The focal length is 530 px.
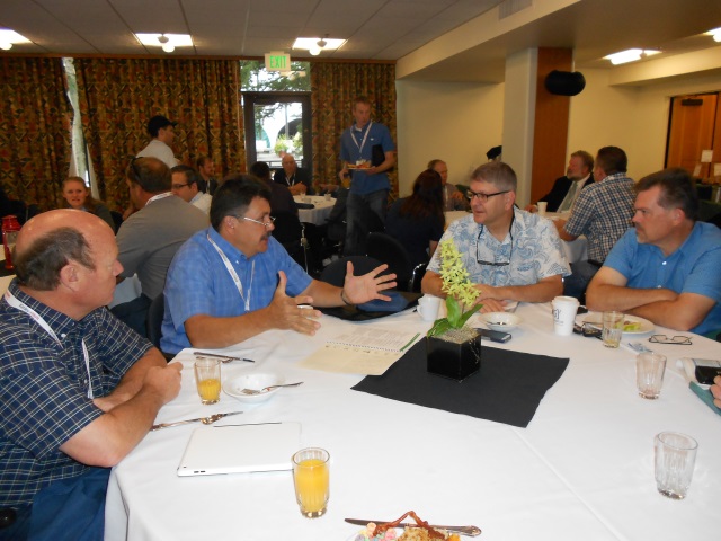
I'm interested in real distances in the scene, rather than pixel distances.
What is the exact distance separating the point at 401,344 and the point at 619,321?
74cm

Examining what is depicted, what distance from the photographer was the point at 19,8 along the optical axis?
5449mm

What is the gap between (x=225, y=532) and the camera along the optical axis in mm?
937

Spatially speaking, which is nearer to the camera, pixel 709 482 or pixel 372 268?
pixel 709 482

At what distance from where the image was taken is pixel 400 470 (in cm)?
110

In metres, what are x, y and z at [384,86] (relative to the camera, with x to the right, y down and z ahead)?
(0.42, -3.20, 9.11)

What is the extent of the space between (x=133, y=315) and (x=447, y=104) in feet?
26.9

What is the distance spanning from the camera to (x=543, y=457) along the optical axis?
114cm

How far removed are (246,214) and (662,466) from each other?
5.42 feet

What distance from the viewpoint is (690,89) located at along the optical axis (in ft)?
31.8

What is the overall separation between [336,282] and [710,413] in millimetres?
1661

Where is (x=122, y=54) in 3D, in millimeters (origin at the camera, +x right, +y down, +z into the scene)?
(-3633, -3290, 8008)

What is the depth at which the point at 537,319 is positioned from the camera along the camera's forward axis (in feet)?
6.82

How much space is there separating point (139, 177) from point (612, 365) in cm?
294

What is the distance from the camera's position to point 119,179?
8.48 metres

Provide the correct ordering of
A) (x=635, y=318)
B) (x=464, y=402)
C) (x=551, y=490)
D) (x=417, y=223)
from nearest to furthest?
(x=551, y=490) < (x=464, y=402) < (x=635, y=318) < (x=417, y=223)

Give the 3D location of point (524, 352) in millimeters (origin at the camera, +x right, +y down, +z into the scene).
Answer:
(544, 271, 1743)

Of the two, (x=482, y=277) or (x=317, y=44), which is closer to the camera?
(x=482, y=277)

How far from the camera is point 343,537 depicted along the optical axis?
92 centimetres

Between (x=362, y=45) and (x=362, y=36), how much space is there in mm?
621

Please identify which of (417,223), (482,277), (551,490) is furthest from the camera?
(417,223)

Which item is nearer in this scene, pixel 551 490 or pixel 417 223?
pixel 551 490

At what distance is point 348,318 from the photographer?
2.09 meters
